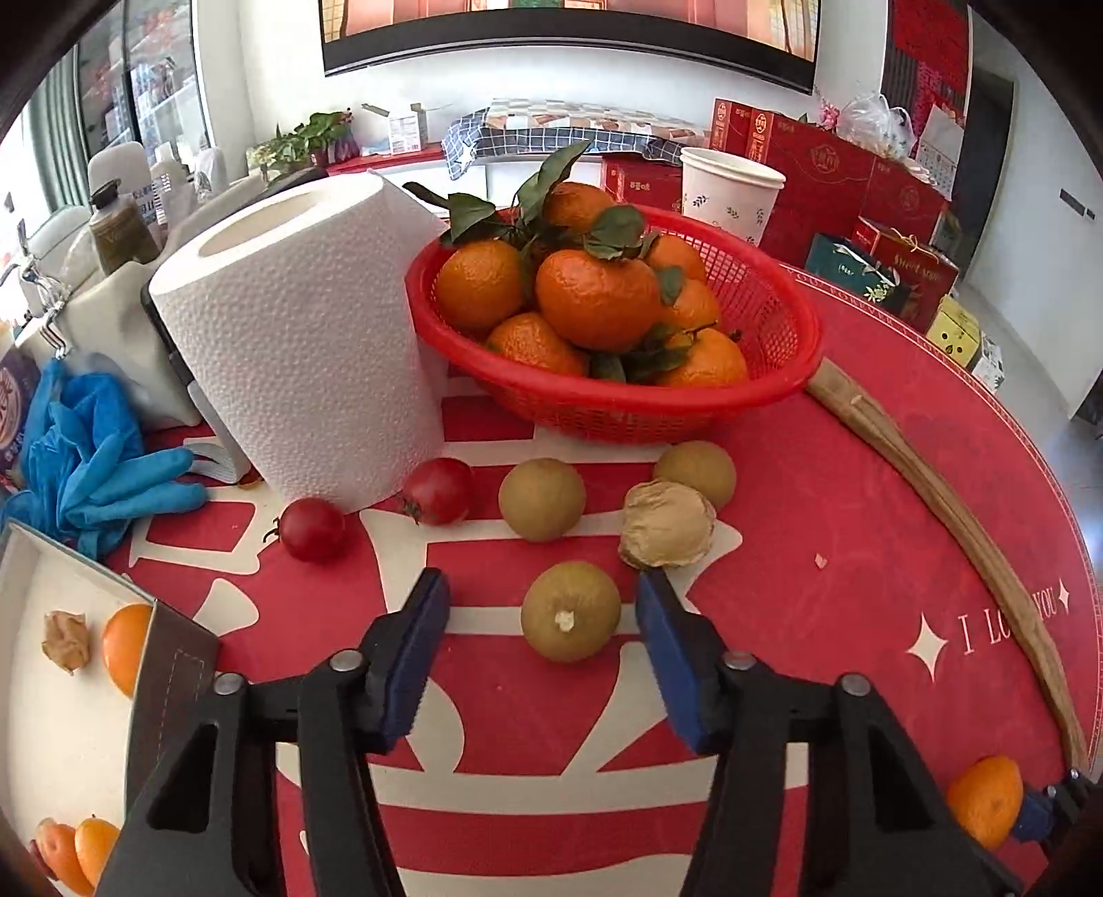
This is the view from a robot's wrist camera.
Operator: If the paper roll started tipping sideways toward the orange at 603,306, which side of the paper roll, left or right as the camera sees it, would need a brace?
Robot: right
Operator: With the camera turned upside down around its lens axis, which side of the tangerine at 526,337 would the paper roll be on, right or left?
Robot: right
